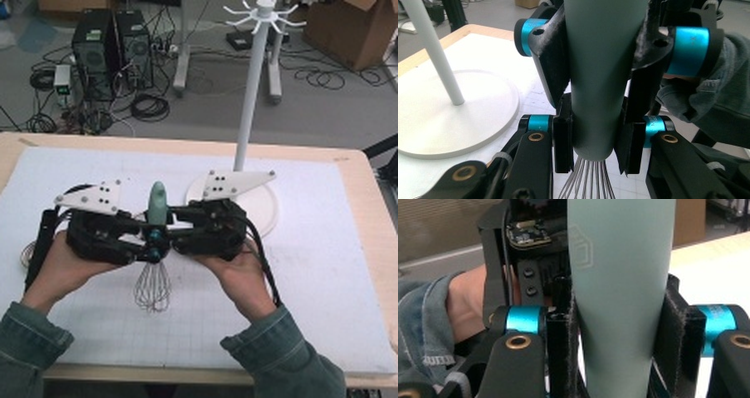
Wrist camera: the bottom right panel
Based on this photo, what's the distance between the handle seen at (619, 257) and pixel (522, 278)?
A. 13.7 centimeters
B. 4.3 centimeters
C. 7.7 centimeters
C
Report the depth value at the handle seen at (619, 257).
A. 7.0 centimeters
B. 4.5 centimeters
A
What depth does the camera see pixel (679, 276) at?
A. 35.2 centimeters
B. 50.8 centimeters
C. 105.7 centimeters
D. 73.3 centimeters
B
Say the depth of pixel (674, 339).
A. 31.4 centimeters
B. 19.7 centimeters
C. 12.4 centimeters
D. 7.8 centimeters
D
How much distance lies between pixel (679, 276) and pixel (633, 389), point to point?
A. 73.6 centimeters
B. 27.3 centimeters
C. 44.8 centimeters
C
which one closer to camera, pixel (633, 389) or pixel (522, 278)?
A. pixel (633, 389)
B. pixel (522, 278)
A
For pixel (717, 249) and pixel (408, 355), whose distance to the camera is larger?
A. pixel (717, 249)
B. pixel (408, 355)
A
